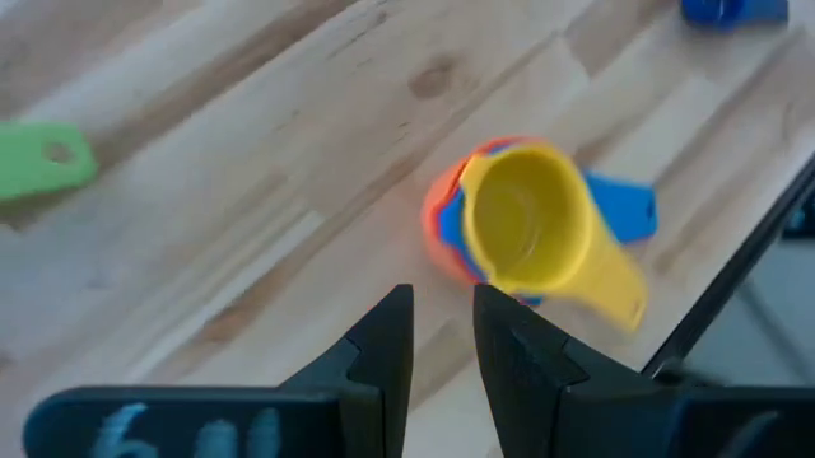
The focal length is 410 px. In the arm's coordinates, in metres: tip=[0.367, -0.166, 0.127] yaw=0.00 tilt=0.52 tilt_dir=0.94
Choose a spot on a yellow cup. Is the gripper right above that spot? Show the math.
Yellow cup: at (529, 229)
Spot straight below the gripper: (353, 280)
Offset right in the picture ≈ 0.094 m
Offset up in the picture ≈ 0.029 m
Picture right, in the arm's axes = (cos(yaw), sin(yaw)) = (cos(0.00), sin(0.00)) = (1.000, 0.000)
Picture up, in the arm's axes = (-sin(yaw), cos(yaw)) = (0.000, 1.000)
Move = offset right × picture right + offset up × picture up = 0.094 × (1.000, 0.000) + 0.029 × (0.000, 1.000) = (0.094, 0.029) m
New position = tip + move = (0.367, -0.166) + (0.094, 0.029) = (0.461, -0.137) m
Length of the move = √(0.094² + 0.029²) = 0.098 m
Lined up (within 0.02 m)? 0.098 ≥ 0.02, so no
